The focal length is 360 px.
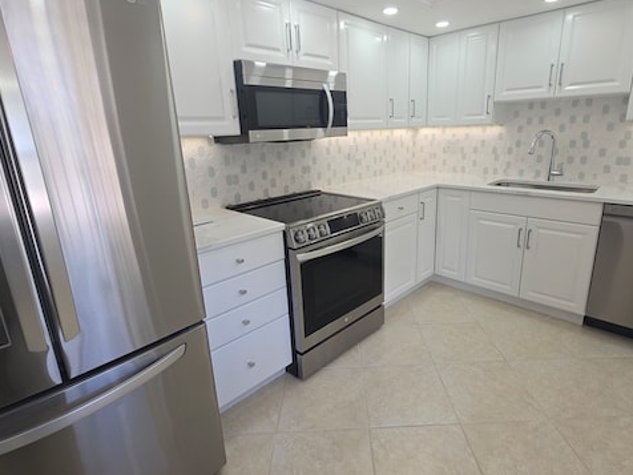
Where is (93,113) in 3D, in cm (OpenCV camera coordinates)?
(-62, -35, 104)

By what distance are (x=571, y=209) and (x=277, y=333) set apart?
214 centimetres

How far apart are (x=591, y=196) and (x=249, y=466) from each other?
2573 mm

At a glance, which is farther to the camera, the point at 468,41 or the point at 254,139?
the point at 468,41

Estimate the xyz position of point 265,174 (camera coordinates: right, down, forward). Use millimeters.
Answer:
(-353, -445, 2558)

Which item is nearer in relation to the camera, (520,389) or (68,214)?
(68,214)

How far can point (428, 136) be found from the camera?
12.1 ft

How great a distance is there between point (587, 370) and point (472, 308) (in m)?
0.90

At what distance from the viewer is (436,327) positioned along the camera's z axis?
267 cm

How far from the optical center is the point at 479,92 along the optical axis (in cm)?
301

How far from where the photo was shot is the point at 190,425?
1449 millimetres

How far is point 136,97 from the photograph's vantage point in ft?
3.66

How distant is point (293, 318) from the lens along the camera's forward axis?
6.95 ft

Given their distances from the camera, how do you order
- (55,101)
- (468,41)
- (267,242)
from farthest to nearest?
(468,41) → (267,242) → (55,101)

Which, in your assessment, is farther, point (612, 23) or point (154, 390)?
point (612, 23)

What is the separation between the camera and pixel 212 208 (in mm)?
2352

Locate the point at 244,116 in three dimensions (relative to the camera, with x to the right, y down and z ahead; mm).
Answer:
(-395, -673, 2007)

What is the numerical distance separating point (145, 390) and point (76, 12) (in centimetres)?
116

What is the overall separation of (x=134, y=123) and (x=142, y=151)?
0.08 meters

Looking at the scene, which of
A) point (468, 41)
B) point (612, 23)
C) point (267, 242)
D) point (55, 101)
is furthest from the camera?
point (468, 41)

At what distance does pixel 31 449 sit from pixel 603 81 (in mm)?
3532

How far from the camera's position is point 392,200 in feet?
8.71

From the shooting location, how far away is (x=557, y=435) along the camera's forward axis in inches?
67.7
